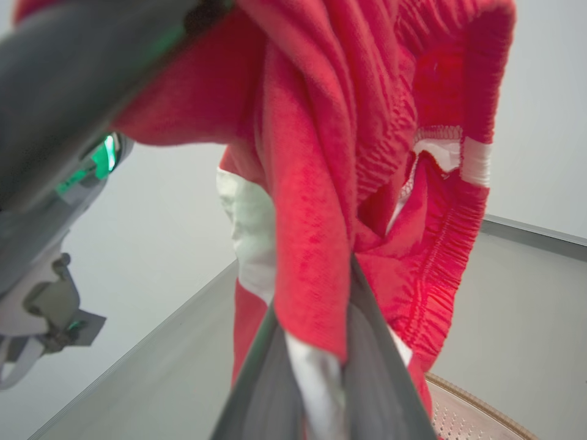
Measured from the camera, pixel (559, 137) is 552 mm away.
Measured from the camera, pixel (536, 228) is 671 mm away.
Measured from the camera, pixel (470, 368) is 548 mm away.
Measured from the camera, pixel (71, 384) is 633 mm away.
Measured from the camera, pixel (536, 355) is 536 mm away.
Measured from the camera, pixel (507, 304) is 631 mm away.
